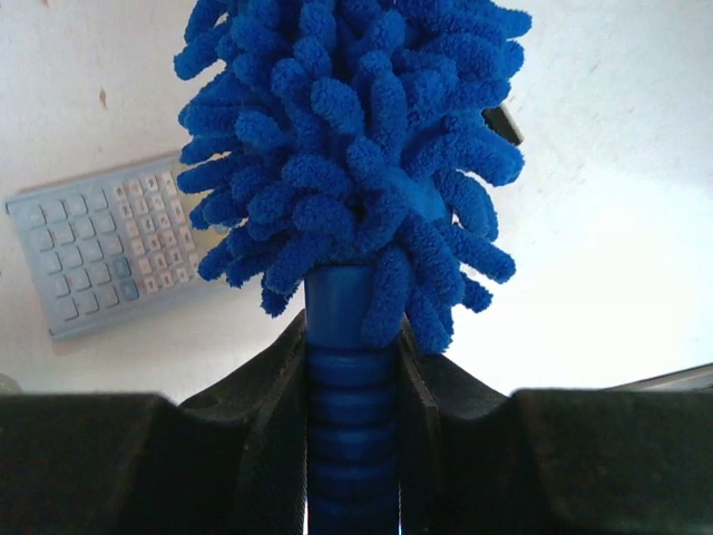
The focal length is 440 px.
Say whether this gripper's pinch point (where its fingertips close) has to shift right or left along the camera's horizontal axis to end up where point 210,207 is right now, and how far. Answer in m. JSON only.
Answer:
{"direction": "left", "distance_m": 0.035}

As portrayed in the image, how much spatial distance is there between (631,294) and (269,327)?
0.887 feet

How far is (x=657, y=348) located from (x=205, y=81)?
376mm

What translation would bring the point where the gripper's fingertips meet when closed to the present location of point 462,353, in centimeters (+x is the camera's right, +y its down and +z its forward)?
(7.4, 4.1, 14.9)

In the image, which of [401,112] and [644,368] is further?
[644,368]

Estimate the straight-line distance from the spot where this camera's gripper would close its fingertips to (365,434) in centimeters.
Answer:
5.2

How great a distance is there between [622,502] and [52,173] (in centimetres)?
29.7

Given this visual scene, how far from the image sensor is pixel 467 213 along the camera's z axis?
0.109 metres

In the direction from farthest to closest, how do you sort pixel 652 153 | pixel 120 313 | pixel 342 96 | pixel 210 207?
pixel 652 153 → pixel 120 313 → pixel 210 207 → pixel 342 96

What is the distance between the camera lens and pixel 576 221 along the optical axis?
32.2 cm

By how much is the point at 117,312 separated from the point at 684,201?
41.4cm

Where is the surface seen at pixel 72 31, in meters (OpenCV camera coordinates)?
(-0.165, -0.137, 0.251)

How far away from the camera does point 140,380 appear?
253mm

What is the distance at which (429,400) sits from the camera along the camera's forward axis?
7.6 cm

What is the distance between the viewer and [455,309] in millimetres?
298

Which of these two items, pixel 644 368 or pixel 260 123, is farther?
pixel 644 368

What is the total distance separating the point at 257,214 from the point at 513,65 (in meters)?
0.070

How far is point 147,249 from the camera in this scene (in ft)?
0.794

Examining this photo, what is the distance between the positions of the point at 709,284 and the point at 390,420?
0.366m

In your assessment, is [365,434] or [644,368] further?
[644,368]

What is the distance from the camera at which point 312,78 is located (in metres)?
0.095

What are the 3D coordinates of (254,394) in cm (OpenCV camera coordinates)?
(-1.9, 2.3, 8.0)

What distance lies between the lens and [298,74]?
0.093 meters

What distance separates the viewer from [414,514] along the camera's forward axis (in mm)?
86

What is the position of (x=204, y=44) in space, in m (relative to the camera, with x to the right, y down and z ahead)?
(-0.040, -0.059, 0.114)

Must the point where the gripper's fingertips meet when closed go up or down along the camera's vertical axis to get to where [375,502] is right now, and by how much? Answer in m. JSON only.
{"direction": "down", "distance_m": 0.038}

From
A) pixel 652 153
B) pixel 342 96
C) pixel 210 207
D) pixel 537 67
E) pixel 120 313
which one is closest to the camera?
pixel 342 96
